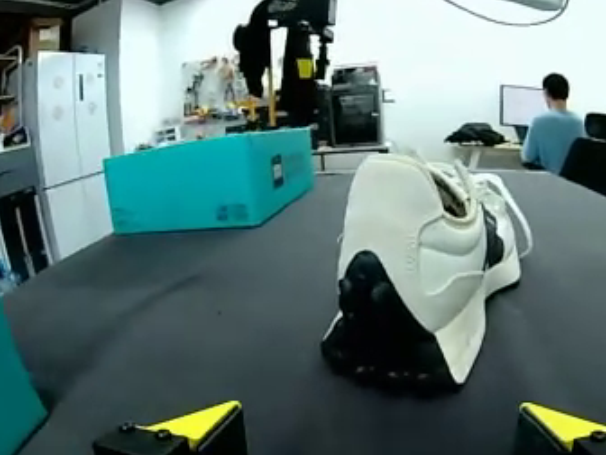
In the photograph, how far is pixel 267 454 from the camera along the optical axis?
6.09 inches

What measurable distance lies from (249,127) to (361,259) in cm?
293.0

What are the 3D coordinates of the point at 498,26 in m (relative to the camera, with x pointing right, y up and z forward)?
(1.550, 1.783, 2.617)

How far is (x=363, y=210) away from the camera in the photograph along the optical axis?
0.18 metres

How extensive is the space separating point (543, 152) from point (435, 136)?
109.8 centimetres

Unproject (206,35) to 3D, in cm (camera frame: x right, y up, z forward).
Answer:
(-104.2, 190.9, 340.2)

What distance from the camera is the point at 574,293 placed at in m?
0.26

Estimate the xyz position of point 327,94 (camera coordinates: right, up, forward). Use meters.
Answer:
(0.154, 1.014, 2.797)

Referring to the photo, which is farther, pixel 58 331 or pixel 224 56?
pixel 224 56

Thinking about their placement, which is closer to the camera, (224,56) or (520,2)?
(520,2)

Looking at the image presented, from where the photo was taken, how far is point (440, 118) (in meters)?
2.95

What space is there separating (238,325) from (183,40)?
396.4 centimetres

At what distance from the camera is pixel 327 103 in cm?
281.6

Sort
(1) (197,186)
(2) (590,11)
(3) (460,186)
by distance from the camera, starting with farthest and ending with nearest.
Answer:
(2) (590,11)
(1) (197,186)
(3) (460,186)

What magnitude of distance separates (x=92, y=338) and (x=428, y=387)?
266 millimetres

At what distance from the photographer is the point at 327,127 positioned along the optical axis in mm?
2851

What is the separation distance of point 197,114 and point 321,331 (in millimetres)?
3627

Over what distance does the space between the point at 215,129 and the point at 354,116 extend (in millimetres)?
1392

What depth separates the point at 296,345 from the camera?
0.24 meters

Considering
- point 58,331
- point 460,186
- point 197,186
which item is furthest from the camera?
point 197,186

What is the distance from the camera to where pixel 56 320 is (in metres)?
0.32

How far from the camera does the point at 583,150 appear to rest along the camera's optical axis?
1.60 metres

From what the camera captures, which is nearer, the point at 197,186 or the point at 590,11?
the point at 197,186
